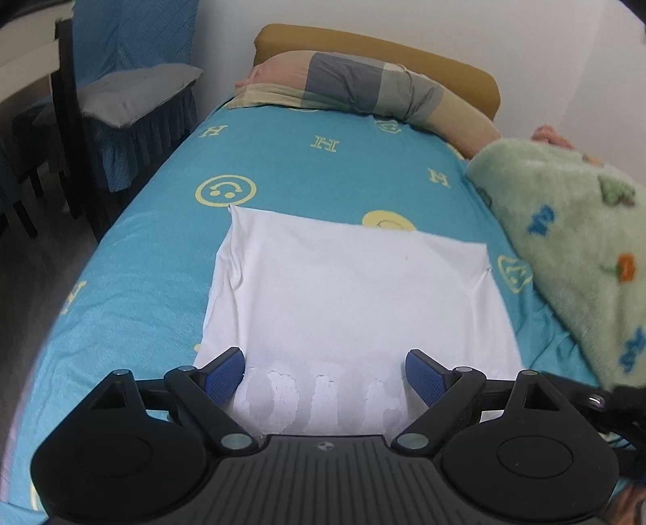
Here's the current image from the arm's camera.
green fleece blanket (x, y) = (x=573, y=241)
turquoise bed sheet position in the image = (x=307, y=169)
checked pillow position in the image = (x=363, y=89)
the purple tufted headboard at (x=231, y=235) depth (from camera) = not in this picture
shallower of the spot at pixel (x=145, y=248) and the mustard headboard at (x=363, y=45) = the spot at pixel (x=145, y=248)
